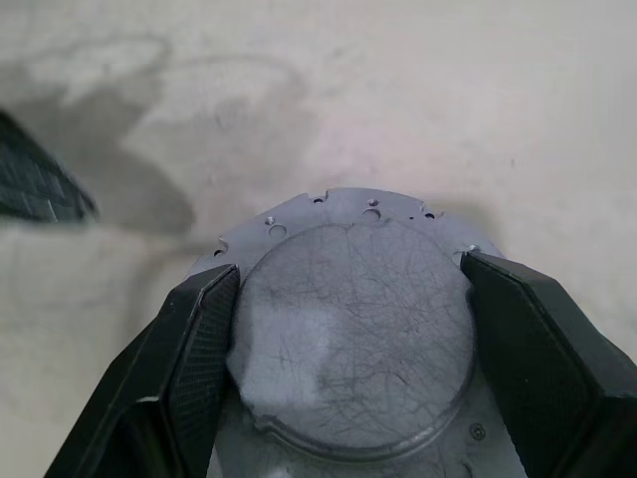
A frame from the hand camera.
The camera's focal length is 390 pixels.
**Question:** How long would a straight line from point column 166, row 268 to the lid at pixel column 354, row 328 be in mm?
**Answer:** Approx. 100 mm.

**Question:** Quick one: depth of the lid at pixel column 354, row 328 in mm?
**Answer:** Approx. 89 mm.

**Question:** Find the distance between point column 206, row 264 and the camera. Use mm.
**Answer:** Approx. 111 mm.

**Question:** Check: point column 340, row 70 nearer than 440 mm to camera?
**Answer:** Yes.

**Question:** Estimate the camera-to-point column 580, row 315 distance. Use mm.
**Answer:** Approx. 67 mm.

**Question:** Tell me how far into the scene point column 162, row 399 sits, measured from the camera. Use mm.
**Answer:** Approx. 58 mm.

